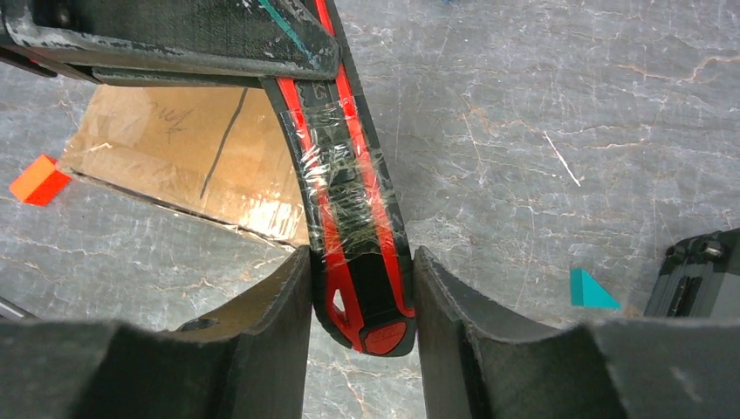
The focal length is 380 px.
Query: Cutting the print down the middle and keeping only the right piece, would you still have most of the teal block at 589,296?
Result: yes
Query: Moving the center of a region of interest from the teal block at 589,296 over to the small wooden cube at 42,181, is the horizontal move to the right or left?
Result: left
